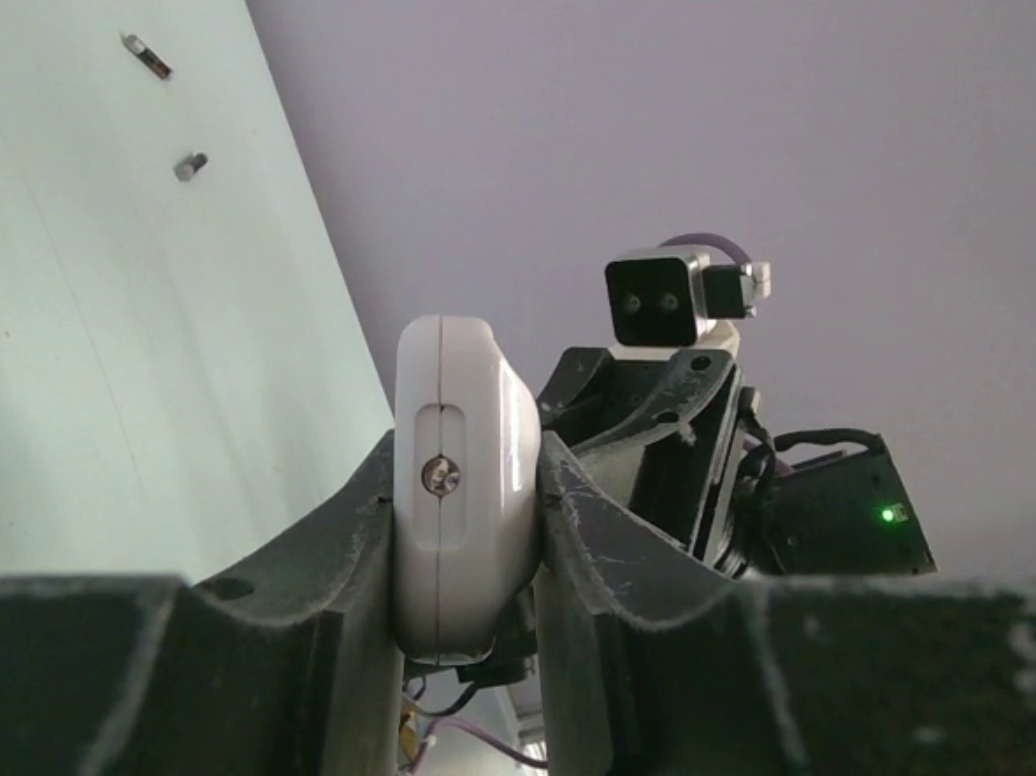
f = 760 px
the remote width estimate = 0.022 m
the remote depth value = 0.106 m
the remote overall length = 0.048 m
